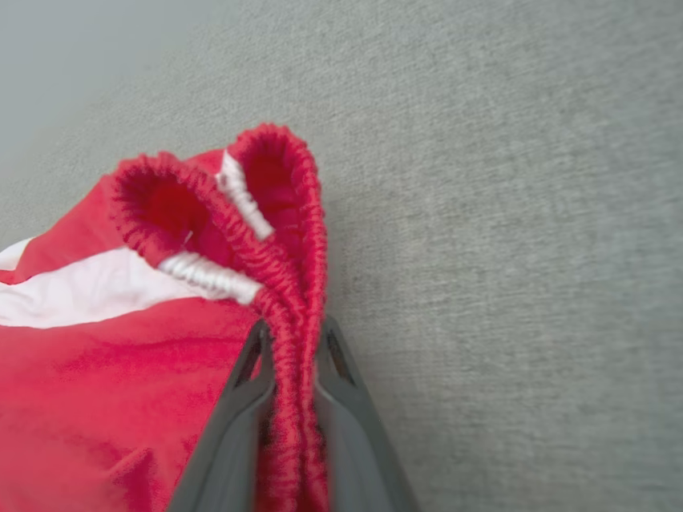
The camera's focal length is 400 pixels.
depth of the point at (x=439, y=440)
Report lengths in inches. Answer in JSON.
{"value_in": 3.6}
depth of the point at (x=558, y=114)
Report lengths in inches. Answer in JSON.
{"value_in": 4.4}
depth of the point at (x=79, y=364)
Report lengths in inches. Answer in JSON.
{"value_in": 5.3}
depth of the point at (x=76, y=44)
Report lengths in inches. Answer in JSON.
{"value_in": 20.8}
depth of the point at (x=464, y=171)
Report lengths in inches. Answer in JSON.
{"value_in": 4.6}
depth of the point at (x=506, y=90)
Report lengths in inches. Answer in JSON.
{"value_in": 4.8}
